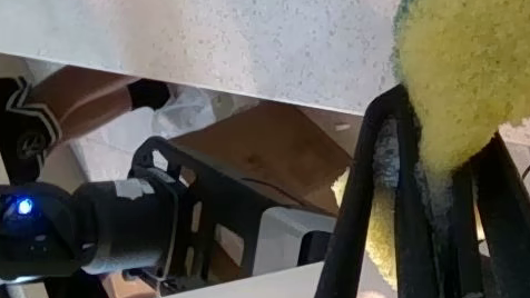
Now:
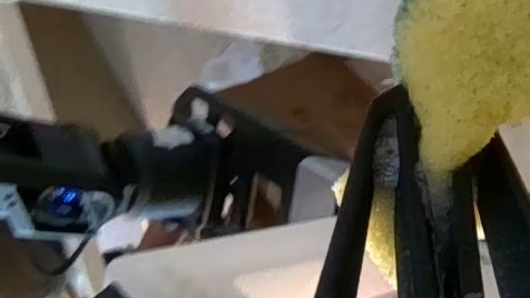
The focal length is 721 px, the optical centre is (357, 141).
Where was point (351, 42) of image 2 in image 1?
[316, 96]
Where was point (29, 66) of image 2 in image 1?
out of view
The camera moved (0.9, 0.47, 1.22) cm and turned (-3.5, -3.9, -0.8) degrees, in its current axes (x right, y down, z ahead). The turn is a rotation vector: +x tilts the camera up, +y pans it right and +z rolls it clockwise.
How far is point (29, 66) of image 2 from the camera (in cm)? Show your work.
Match in image 1: out of view, so can't triangulate
Depth by eye ≈ 124.7 cm
